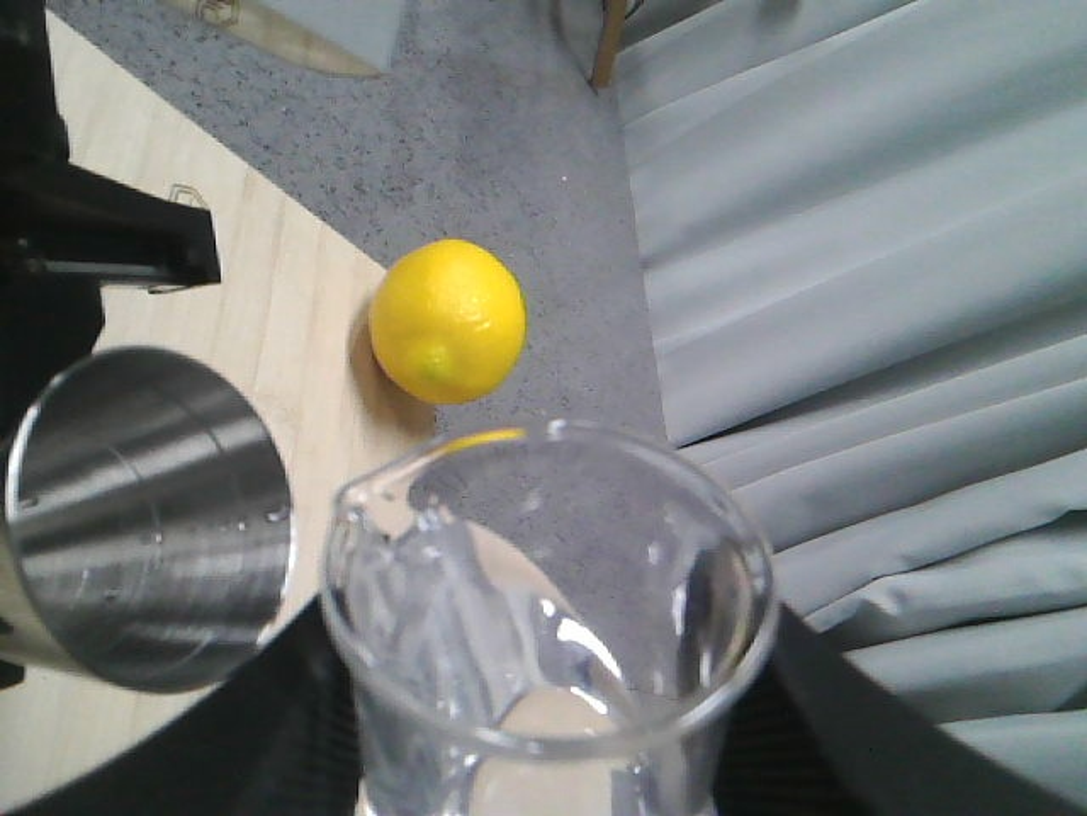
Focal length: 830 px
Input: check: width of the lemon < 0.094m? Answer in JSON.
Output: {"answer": true}
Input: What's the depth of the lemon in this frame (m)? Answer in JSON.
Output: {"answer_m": 0.324}
